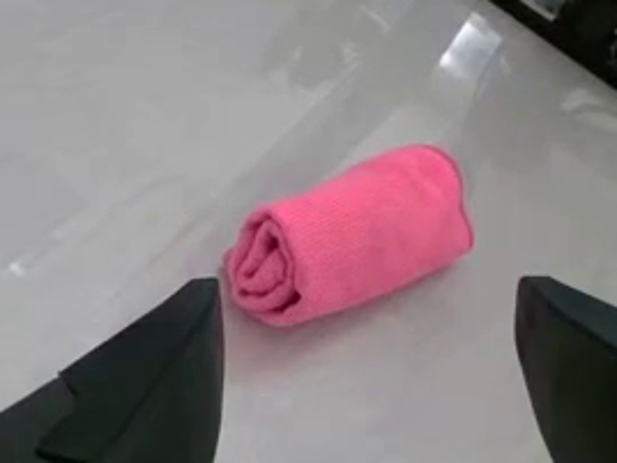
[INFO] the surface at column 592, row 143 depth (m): 0.604
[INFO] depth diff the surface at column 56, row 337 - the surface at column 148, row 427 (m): 0.220
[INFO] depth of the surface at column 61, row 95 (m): 0.374
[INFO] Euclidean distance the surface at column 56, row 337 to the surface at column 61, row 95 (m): 0.141
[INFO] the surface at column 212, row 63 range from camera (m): 0.447
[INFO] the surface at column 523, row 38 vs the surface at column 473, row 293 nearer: surface at column 473, row 293
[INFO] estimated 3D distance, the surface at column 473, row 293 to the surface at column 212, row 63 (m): 0.205
